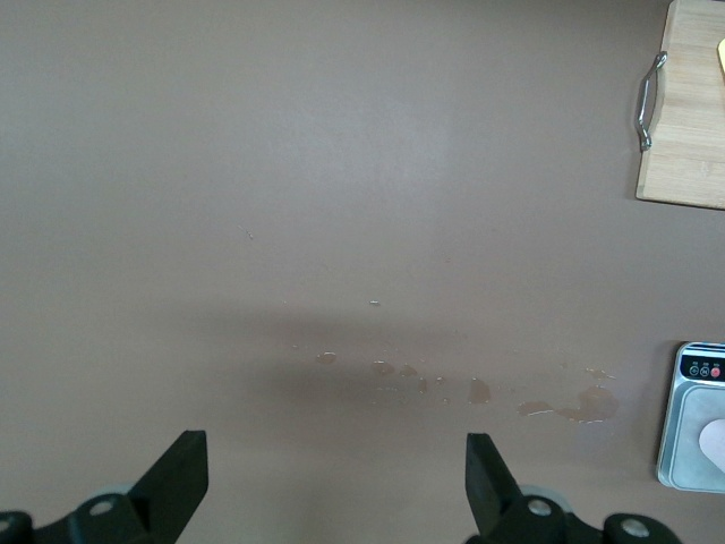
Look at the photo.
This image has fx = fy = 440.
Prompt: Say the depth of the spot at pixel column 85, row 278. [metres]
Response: 0.555 metres.

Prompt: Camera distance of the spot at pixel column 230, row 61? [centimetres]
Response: 52.6 centimetres.

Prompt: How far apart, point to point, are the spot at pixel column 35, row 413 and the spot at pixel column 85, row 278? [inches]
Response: 7.8 inches.

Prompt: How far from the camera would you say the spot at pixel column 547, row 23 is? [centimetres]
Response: 53.0 centimetres.

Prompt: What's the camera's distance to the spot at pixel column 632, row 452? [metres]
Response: 0.606 metres.

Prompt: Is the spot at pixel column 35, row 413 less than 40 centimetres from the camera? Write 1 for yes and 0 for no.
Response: 0

